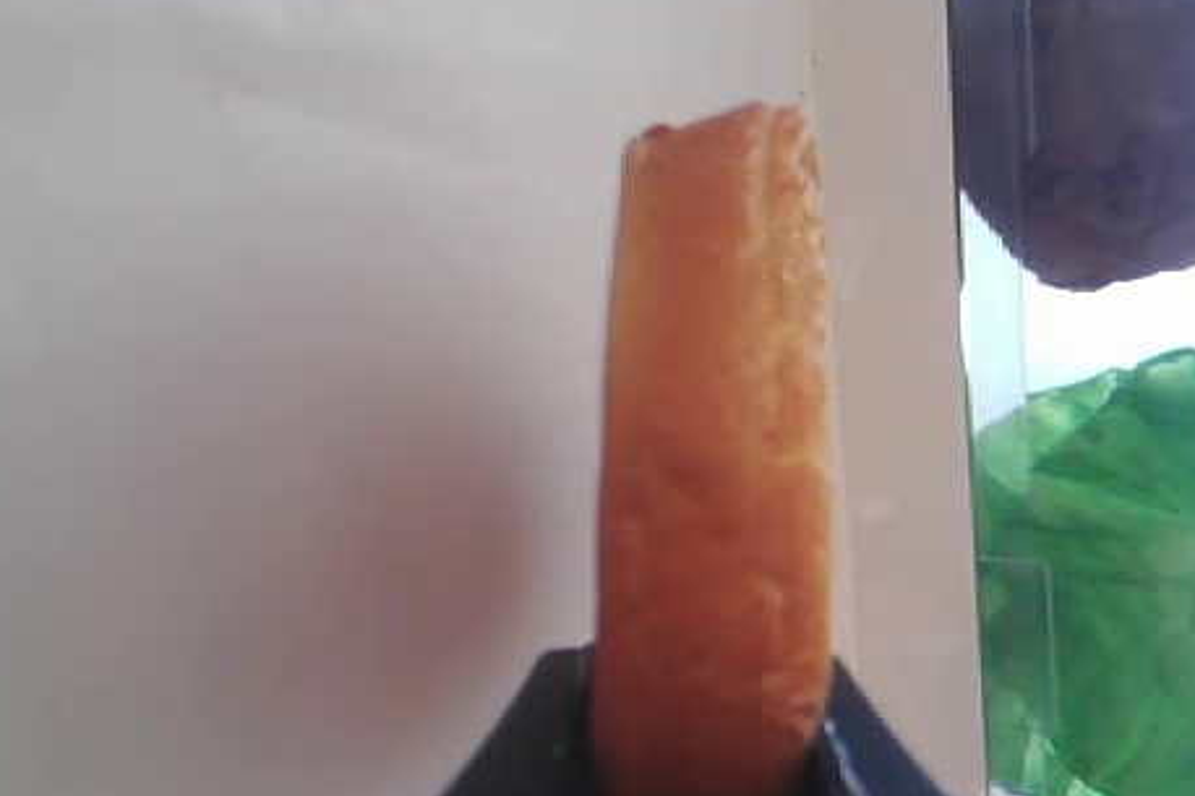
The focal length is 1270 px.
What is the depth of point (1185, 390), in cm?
26.8
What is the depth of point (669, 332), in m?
0.100
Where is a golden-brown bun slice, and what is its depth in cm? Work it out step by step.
Pixel: (710, 669)
Edges: (600, 577), (827, 581)
Size in the image = √((827 - 600)² + (581 - 577)²) = 227 px
Physical size ≈ 1.7 cm
Distance from the camera = focal length · physical size / size in the image = 1270 · 1.7 / 227 = 9.5 cm
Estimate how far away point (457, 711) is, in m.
0.176
